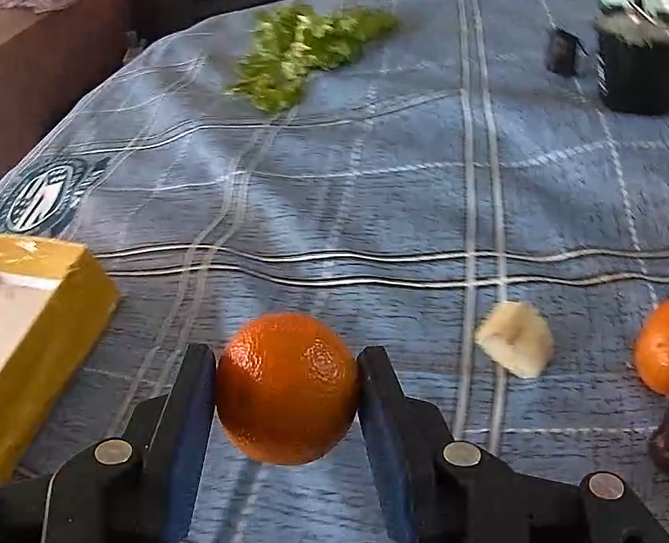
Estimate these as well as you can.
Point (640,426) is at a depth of 6 inches.
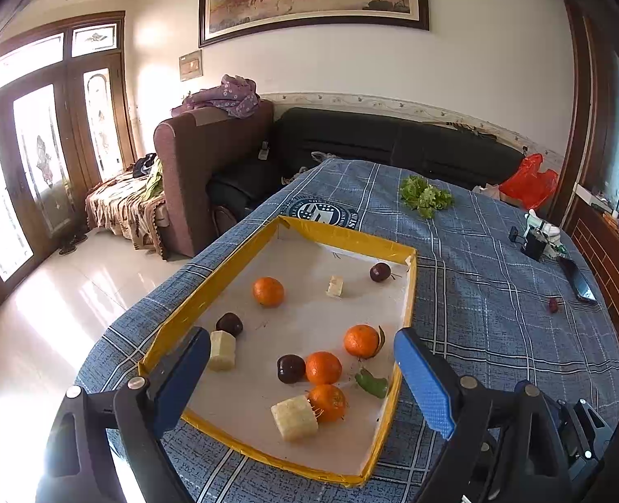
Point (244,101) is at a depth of 49 inches.
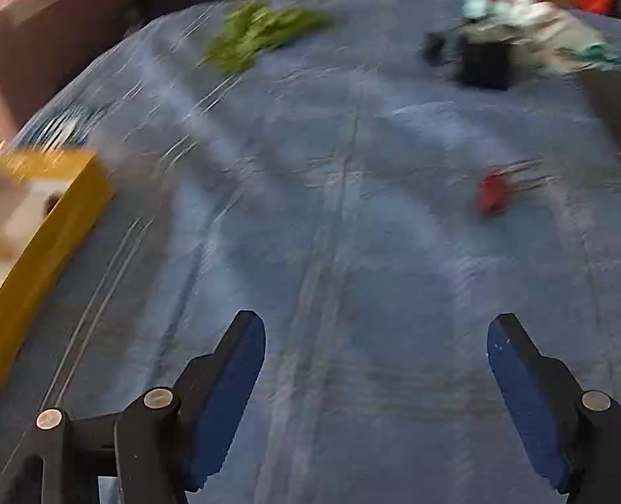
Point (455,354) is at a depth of 7 inches.
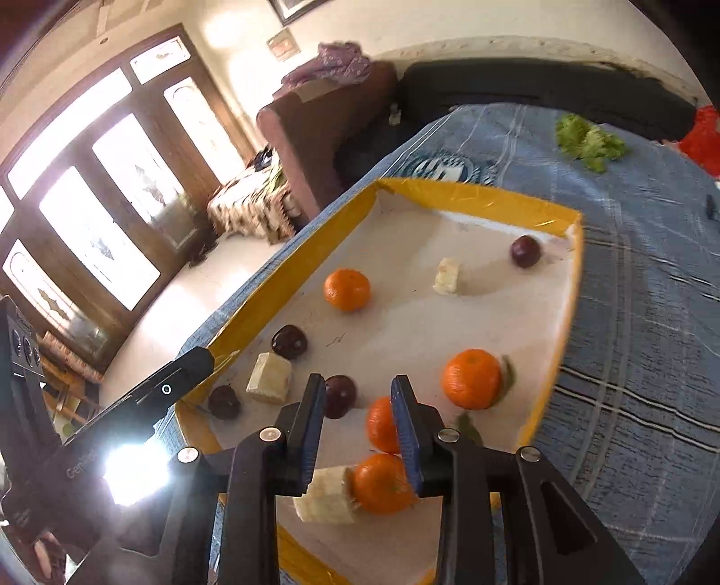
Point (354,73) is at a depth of 38 inches.
